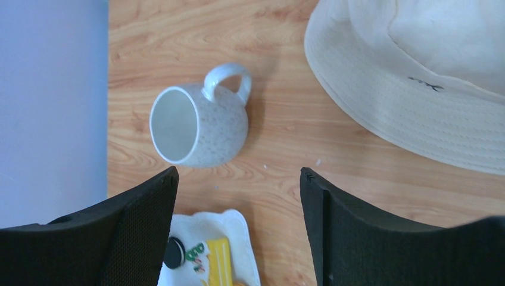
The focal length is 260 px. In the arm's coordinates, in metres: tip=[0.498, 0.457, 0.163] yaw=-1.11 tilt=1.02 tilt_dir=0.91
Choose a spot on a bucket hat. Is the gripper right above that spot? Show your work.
Bucket hat: at (417, 89)
Spot straight below the gripper: (323, 161)
Offset right in the image ≈ 0.082 m
Offset up in the image ≈ 0.061 m
Image right, in the arm's axes = (cos(yaw), sin(yaw)) = (cos(-1.11), sin(-1.11)) = (0.445, -0.896)
Image up, in the arm's axes = (-sin(yaw), cos(yaw)) = (0.896, 0.445)
Move = offset right × image right + offset up × image up = 0.082 × (0.445, -0.896) + 0.061 × (0.896, 0.445) = (0.091, -0.046) m
Goal = tip + move = (0.498, 0.457) + (0.091, -0.046) = (0.589, 0.411) m
Distance to move = √(0.091² + (-0.046)²) = 0.102 m
Lined up (within 0.02 m)? 0.102 ≥ 0.02, so no
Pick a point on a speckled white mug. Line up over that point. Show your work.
Speckled white mug: at (199, 125)
Spot straight below the gripper: (323, 161)
Offset right in the image ≈ -0.086 m
Offset up in the image ≈ 0.035 m
Image right, in the arm's axes = (cos(yaw), sin(yaw)) = (cos(-1.11), sin(-1.11)) = (0.445, -0.896)
Image up, in the arm's axes = (-sin(yaw), cos(yaw)) = (0.896, 0.445)
Move = offset right × image right + offset up × image up = -0.086 × (0.445, -0.896) + 0.035 × (0.896, 0.445) = (-0.007, 0.093) m
Goal = tip + move = (0.498, 0.457) + (-0.007, 0.093) = (0.491, 0.550) m
Distance to move = √((-0.007)² + 0.093²) = 0.093 m
Already lined up (within 0.02 m)? 0.093 ≥ 0.02, so no
